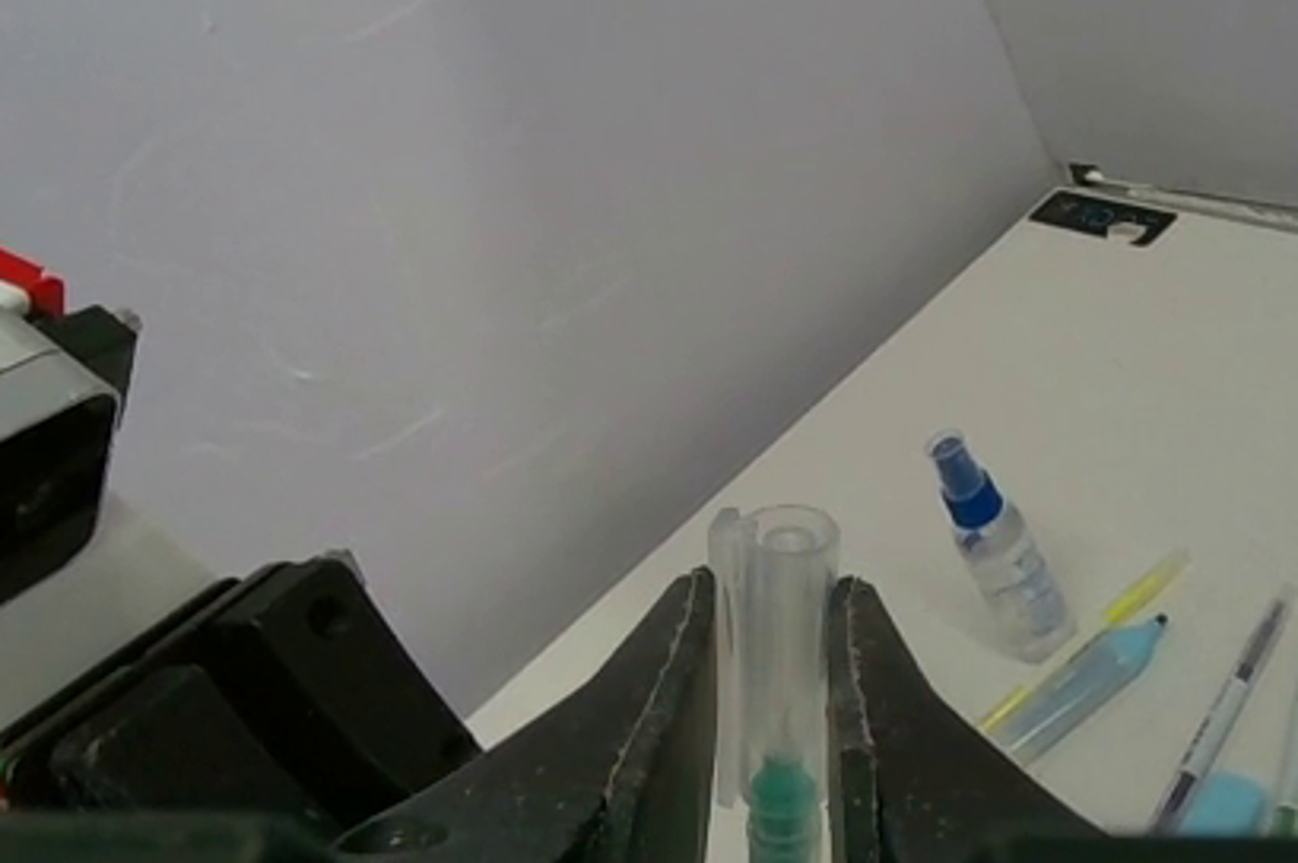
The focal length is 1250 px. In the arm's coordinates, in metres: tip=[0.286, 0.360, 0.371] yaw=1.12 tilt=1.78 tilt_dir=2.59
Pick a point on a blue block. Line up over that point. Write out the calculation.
Blue block: at (1232, 801)
Where the gripper would land: below the image
Offset right in the image ≈ 0.025 m
Offset up in the image ≈ 0.191 m
Image right, in the arm's axes = (cos(yaw), sin(yaw)) = (cos(1.12), sin(1.12)) = (0.436, 0.900)
Image up, in the arm's axes = (-sin(yaw), cos(yaw)) = (-0.900, 0.436)
Move = offset right * image right + offset up * image up = 0.025 * (0.436, 0.900) + 0.191 * (-0.900, 0.436) = (-0.161, 0.106) m
Target = tip + move = (0.286, 0.360) + (-0.161, 0.106) = (0.125, 0.466) m
Length of the move = sqrt((-0.161)^2 + 0.106^2) = 0.193 m
Lined up before the move (within 0.02 m)? 0.193 >= 0.02, so no
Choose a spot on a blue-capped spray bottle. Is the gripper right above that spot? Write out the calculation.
Blue-capped spray bottle: at (1007, 547)
Where the gripper would land: below the image
Offset right in the image ≈ -0.031 m
Offset up in the image ≈ 0.297 m
Image right, in the arm's axes = (cos(yaw), sin(yaw)) = (cos(1.12), sin(1.12)) = (0.436, 0.900)
Image up, in the arm's axes = (-sin(yaw), cos(yaw)) = (-0.900, 0.436)
Move = offset right * image right + offset up * image up = -0.031 * (0.436, 0.900) + 0.297 * (-0.900, 0.436) = (-0.281, 0.102) m
Target = tip + move = (0.286, 0.360) + (-0.281, 0.102) = (0.005, 0.462) m
Length of the move = sqrt((-0.281)^2 + 0.102^2) = 0.299 m
Lined up (within 0.02 m)? 0.299 >= 0.02, so no
